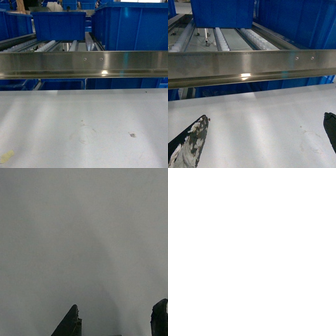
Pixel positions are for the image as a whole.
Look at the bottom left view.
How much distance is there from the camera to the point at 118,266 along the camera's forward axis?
127mm

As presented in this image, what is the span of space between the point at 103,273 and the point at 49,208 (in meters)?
0.042

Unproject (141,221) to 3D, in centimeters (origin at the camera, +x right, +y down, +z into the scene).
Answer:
(2.8, -1.5, 12.5)

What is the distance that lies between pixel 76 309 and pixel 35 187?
2.59 inches

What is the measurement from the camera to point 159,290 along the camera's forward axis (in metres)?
0.125

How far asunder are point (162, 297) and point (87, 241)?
47mm

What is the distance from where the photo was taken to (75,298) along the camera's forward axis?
0.124 m

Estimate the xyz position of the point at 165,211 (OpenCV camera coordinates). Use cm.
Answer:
(4.0, -2.0, 12.5)

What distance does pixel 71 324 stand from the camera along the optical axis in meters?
0.083

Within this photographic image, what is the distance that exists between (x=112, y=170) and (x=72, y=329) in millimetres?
79

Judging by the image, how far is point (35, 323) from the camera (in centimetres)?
12.3

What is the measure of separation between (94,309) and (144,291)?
2.6 centimetres

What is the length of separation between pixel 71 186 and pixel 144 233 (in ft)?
0.140

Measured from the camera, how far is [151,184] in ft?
0.406

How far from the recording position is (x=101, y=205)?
0.124 metres

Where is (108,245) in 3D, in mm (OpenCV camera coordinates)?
(12, -4, 128)

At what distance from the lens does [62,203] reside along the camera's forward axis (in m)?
0.125

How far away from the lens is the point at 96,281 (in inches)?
4.92
